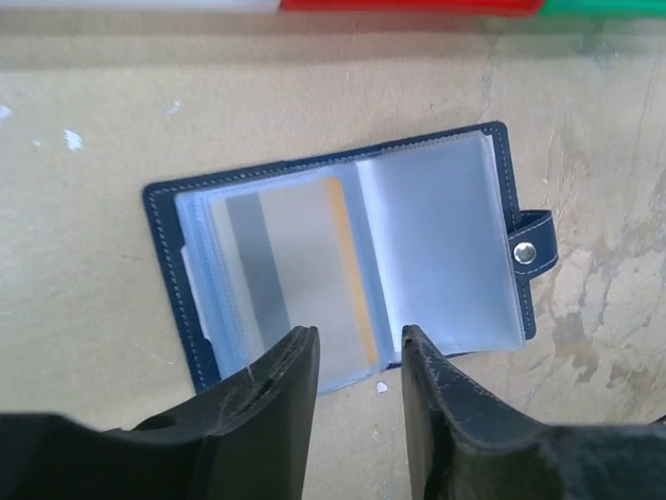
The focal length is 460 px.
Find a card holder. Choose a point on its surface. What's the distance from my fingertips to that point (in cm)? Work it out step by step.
Where the fingertips would meet: at (358, 336), depth: about 14.8 cm
Card holder: at (357, 243), depth: about 20.1 cm
Ahead = object depth - fingertip depth = 20.1 - 14.8 = 5.3 cm
Right of the fingertips: about -0.3 cm
Down from the fingertips: about -3.2 cm
Straight-line distance = sqrt(ahead^2 + right^2 + down^2) = sqrt(5.3^2 + (-0.3)^2 + (-3.2)^2) = 6.2 cm
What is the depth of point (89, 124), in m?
0.166
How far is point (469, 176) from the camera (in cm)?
18.3
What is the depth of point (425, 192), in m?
0.193
